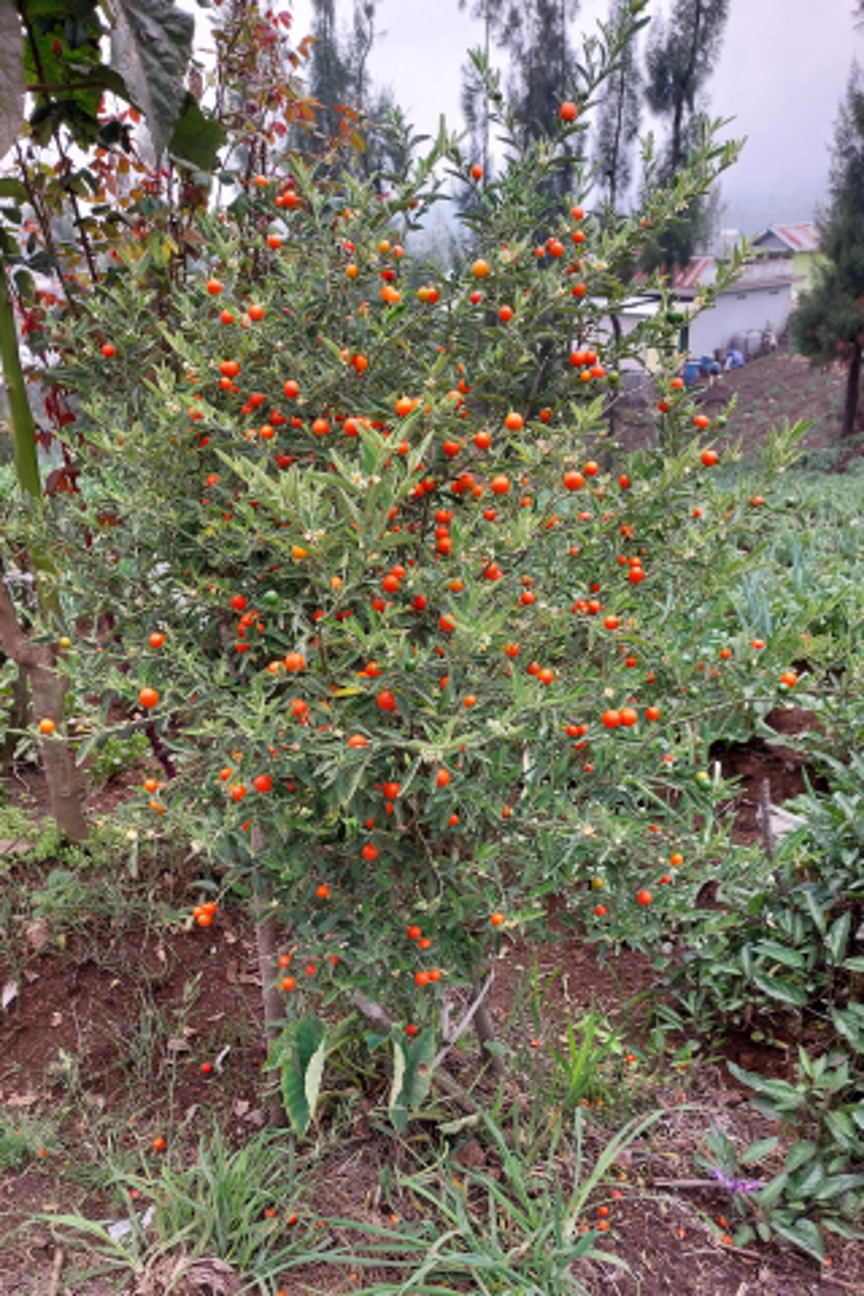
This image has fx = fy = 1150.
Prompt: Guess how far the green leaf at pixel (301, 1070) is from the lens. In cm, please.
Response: 156.5 centimetres

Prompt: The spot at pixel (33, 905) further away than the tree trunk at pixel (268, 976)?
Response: Yes

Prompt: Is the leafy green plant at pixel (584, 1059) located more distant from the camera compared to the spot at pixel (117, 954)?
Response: No

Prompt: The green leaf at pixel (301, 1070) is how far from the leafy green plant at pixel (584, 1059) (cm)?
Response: 42.8 centimetres

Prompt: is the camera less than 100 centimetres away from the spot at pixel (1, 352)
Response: No

